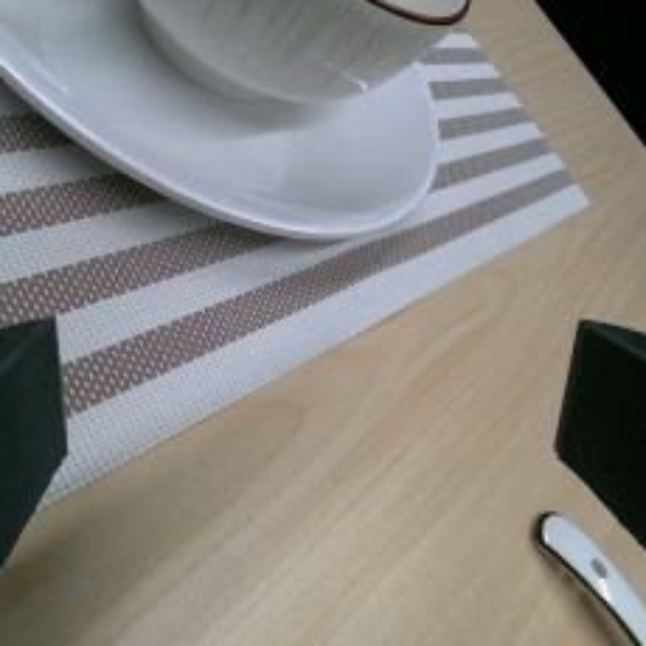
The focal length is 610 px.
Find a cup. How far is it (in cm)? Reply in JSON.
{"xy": [285, 35], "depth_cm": 15.2}
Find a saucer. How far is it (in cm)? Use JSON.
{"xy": [304, 172], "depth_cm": 20.5}
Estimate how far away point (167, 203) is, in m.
0.176
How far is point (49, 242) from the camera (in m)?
0.149
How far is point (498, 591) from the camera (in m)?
0.177
